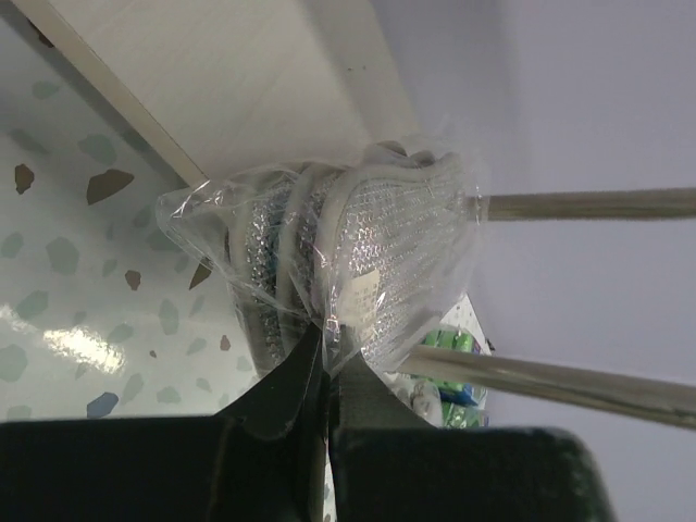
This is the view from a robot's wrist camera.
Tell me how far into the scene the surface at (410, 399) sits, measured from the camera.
46.9 centimetres
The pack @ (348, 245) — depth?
14.6 centimetres
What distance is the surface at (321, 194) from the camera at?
15.2 centimetres
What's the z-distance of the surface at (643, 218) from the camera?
32.5 centimetres
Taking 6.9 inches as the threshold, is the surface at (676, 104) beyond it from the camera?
yes
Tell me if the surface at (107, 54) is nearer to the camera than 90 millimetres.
no
